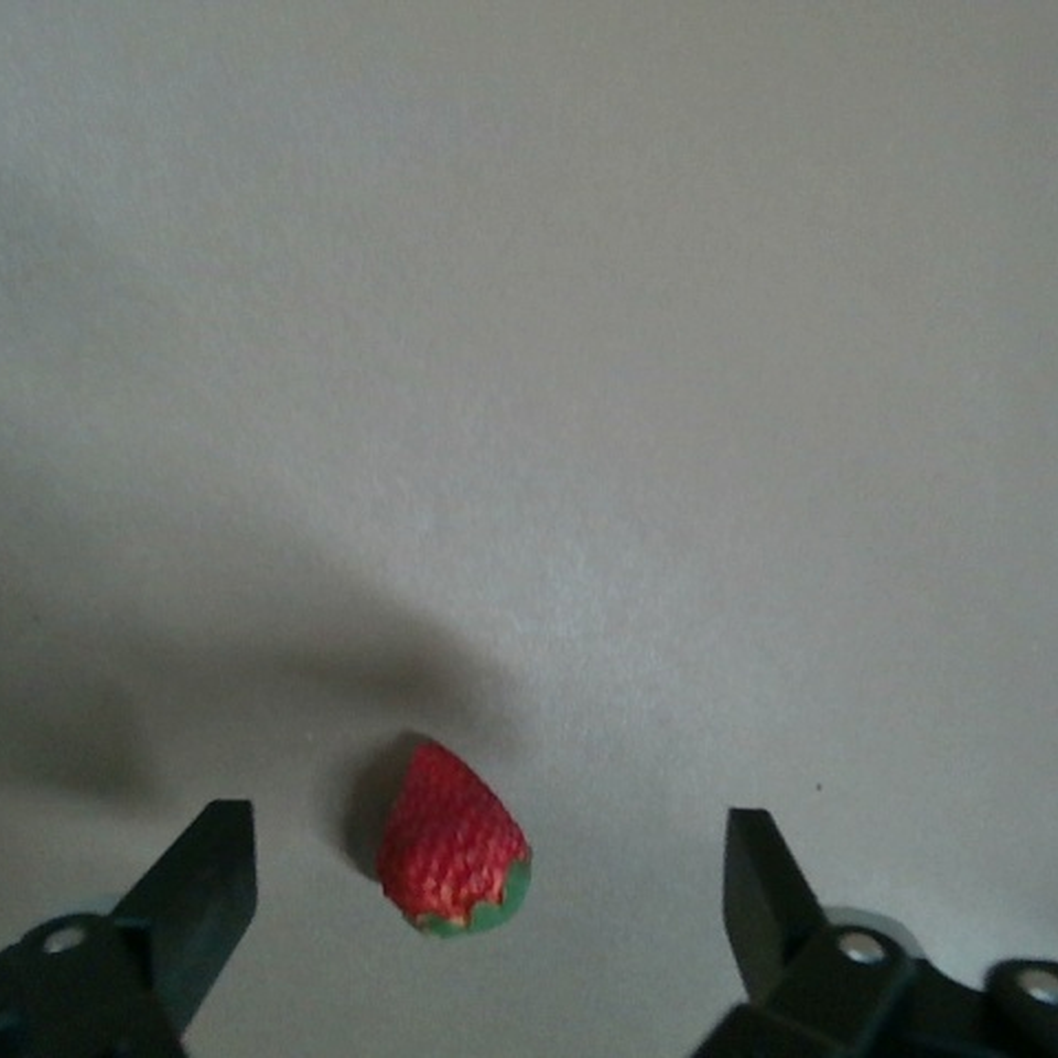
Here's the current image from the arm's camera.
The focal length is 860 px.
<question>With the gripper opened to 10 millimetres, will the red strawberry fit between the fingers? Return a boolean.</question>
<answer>false</answer>
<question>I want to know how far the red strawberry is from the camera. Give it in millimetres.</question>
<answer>roughly 172 millimetres</answer>
